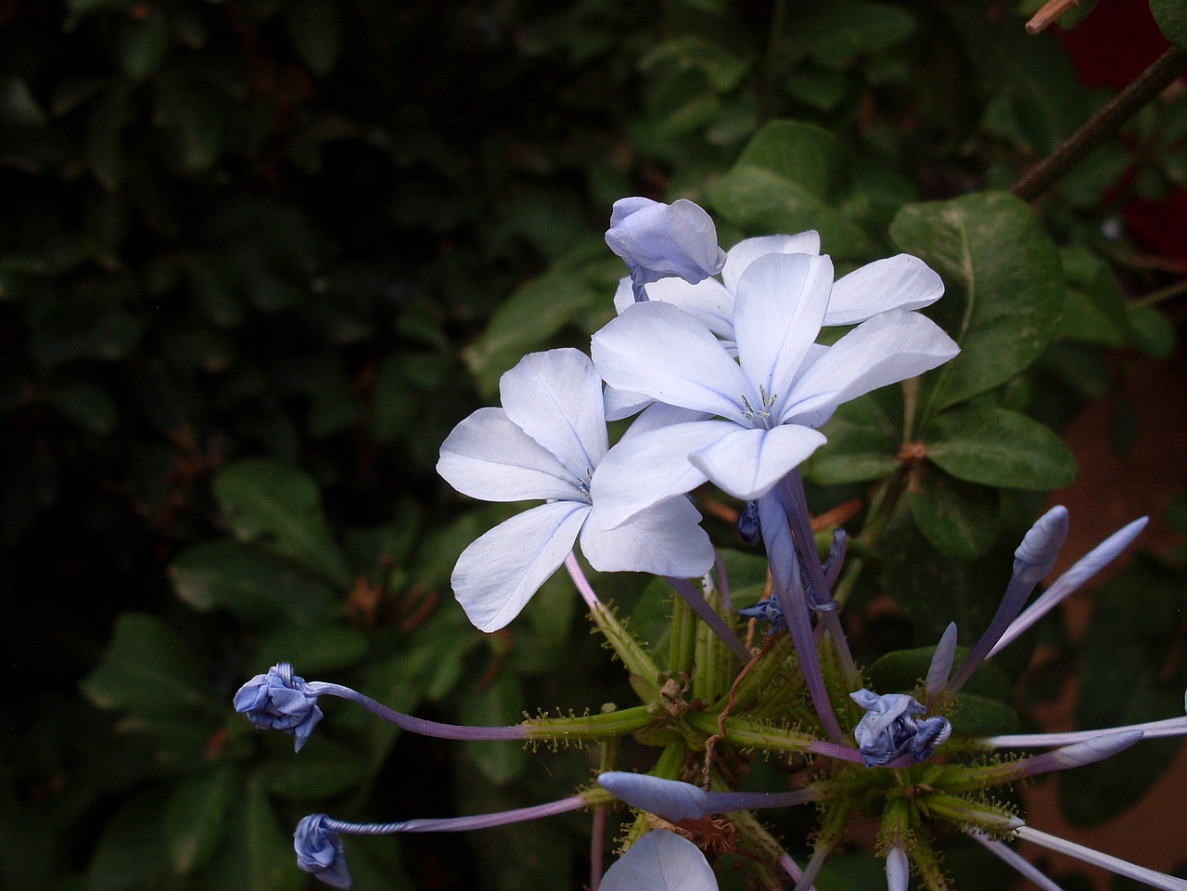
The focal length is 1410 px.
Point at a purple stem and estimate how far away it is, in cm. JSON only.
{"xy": [461, 821], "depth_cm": 11.9}
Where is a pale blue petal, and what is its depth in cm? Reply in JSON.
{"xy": [870, 363], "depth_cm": 10.8}
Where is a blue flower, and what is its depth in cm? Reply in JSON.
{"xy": [558, 475], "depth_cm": 12.7}
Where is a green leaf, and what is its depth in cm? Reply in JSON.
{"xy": [986, 288], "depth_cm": 15.3}
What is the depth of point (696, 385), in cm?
11.7
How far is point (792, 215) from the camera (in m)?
0.170
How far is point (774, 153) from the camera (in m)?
0.176
